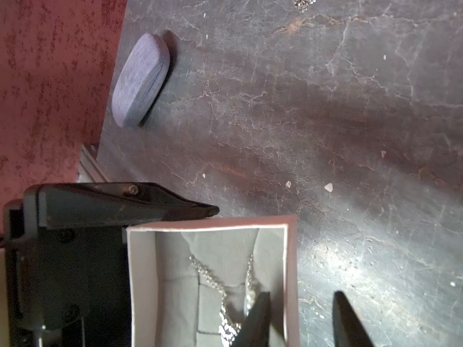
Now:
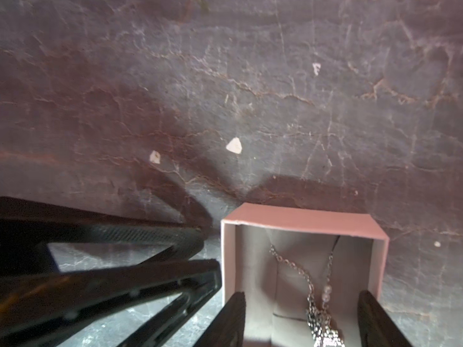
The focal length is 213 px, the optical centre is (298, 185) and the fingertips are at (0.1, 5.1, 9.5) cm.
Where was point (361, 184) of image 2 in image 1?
[401, 227]
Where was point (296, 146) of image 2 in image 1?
[363, 195]
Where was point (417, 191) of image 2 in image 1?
[441, 242]
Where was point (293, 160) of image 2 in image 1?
[360, 202]
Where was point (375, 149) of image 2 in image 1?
[414, 208]
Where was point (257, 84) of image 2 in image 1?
[347, 157]
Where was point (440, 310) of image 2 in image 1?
[449, 333]
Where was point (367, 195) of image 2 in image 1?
[404, 235]
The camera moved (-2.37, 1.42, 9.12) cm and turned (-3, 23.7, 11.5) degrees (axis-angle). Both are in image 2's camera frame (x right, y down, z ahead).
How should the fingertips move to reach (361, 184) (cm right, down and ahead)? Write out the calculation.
Same point in image 1: (401, 227)
Lens distortion: small
Corrected for the turn = (401, 227) rotated by (3, -23.7, -11.5) degrees = (310, 201)
Disparity in x = 310 − 361 = -51 px
Pixels from centre = 310 − 298 = 12 px
Depth = (focal length × move right − pixels from centre × move ahead) ÷ disparity = (213 × (-2.37) − 12 × 9.12) ÷ (-51) = (-504.81 − 109.44) ÷ (-51) = -614.25 ÷ (-51) = 12.0 cm
Right of the camera = (x − centre x) × depth ÷ focal length = (361 − 298) × 12.0 ÷ 213 = 3.5 cm
Down from the camera = (y − centre y) × depth ÷ focal length = (184 − 185) × 12.0 ÷ 213 = -0.1 cm
Offset = (right, down, depth) − fingertips = (3.5, -0.1, 12.0) − (0.1, 5.1, 9.5) = (3.4, -5.2, 2.5) cm
If I closed now, would that point be between the fingertips? no
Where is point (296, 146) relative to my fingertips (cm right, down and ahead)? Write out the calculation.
Same point in image 1: (363, 195)
Lens distortion: small, but non-square pixels can throw off triangulation
Estimated depth ≈ 11.9 cm
Right of the camera ≈ -0.1 cm
Down from the camera ≈ -2.0 cm
Offset = (right, down, depth) − fingertips = (-0.1, -2.0, 11.9) − (0.1, 5.1, 9.5) = (-0.2, -7.1, 2.4) cm
If I closed now, would that point be between the fingertips? no
